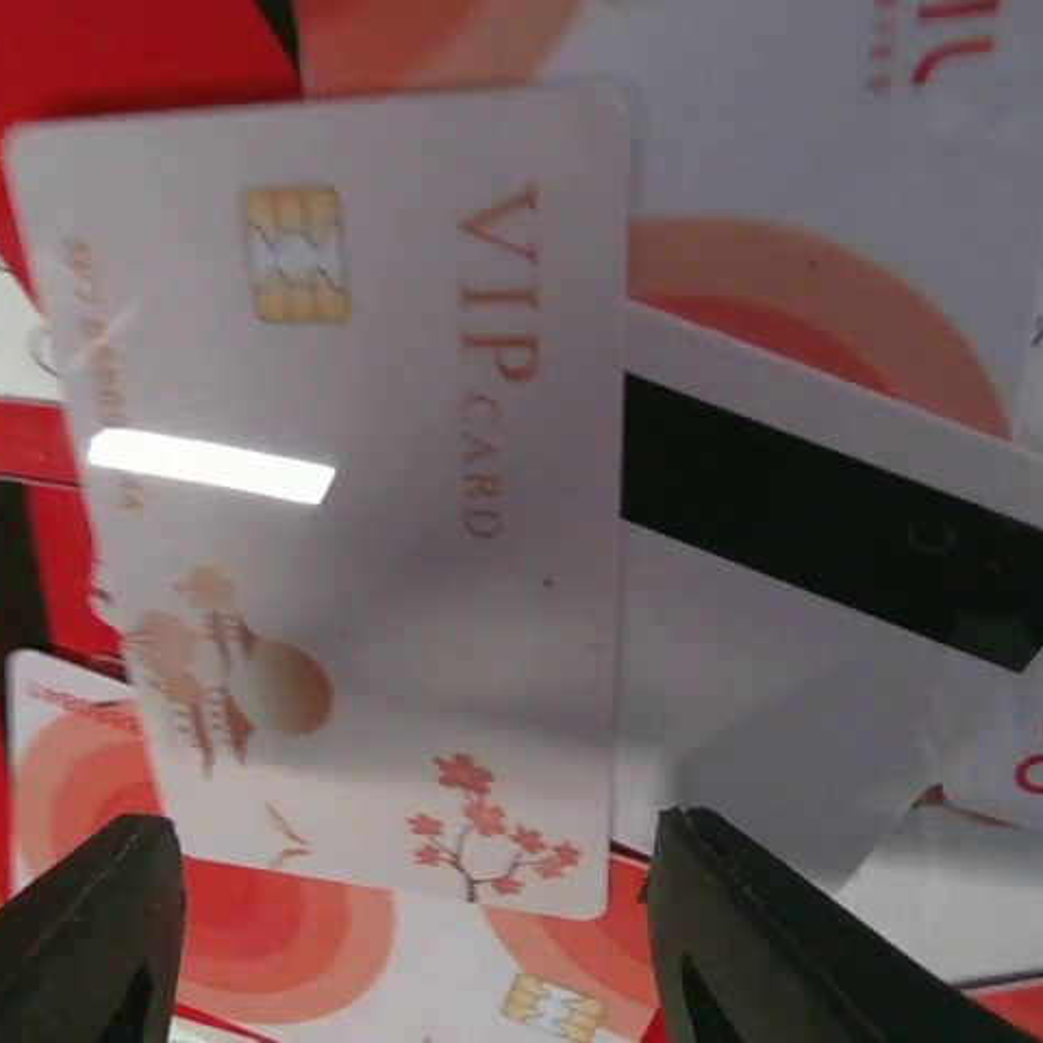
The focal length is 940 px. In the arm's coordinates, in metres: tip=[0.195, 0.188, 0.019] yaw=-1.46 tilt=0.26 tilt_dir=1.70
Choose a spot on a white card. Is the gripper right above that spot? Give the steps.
White card: at (331, 270)
Going straight down, the gripper lands at: (452, 792)
Gap right in the image ≈ -0.010 m
Gap up in the image ≈ 0.056 m
Image right, in the arm's axes = (cos(yaw), sin(yaw)) = (cos(-1.46), sin(-1.46)) = (0.111, -0.994)
Image up, in the arm's axes = (-sin(yaw), cos(yaw)) = (0.994, 0.111)
Move = gap right × image right + gap up × image up = -0.010 × (0.111, -0.994) + 0.056 × (0.994, 0.111) = (0.055, 0.016) m
Target = tip + move = (0.195, 0.188) + (0.055, 0.016) = (0.250, 0.204) m
Length of the move = √(0.055² + 0.016²) = 0.057 m
Lined up (within 0.02 m)? 0.057 ≥ 0.02, so no
